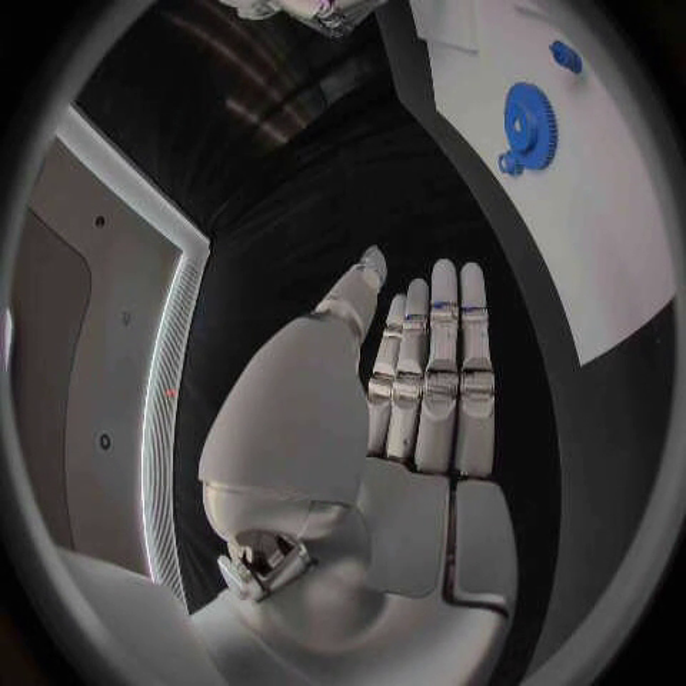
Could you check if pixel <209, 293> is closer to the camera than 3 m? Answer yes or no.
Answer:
Yes
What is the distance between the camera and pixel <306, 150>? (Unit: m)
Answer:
1.120 m
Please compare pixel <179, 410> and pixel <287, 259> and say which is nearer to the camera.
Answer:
Pixel <287, 259>
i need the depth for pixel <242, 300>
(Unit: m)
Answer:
1.085 m
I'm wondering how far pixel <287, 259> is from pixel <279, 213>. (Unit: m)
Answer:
0.396 m
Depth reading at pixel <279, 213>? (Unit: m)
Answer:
1.150 m
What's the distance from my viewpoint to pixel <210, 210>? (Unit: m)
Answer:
1.392 m
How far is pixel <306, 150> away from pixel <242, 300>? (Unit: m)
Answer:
0.964 m
